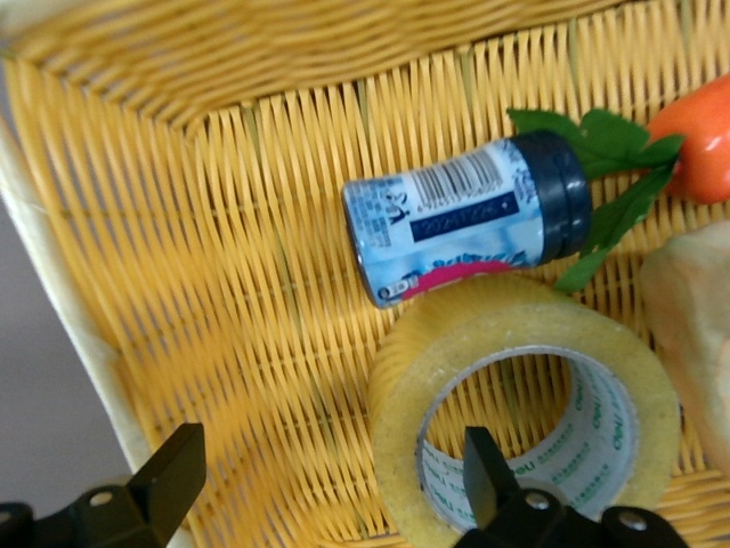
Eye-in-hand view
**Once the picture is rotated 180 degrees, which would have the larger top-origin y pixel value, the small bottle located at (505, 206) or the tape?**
the small bottle

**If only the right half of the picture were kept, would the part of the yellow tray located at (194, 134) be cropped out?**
yes

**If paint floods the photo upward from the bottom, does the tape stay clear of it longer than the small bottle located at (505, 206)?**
no

